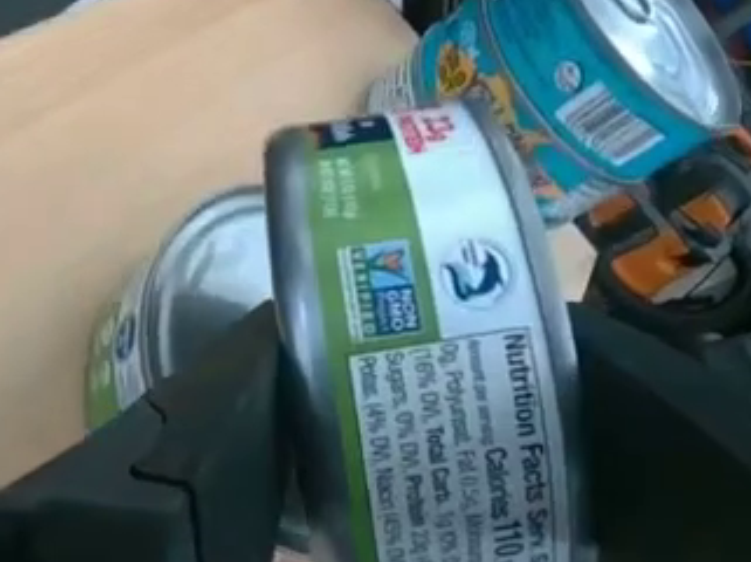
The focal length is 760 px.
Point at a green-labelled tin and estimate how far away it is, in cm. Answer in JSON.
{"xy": [431, 329], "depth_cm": 8.6}
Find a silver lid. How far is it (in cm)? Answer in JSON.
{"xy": [164, 347], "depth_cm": 14.0}
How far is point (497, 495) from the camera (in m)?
0.084
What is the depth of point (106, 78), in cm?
20.2
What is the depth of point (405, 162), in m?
0.097
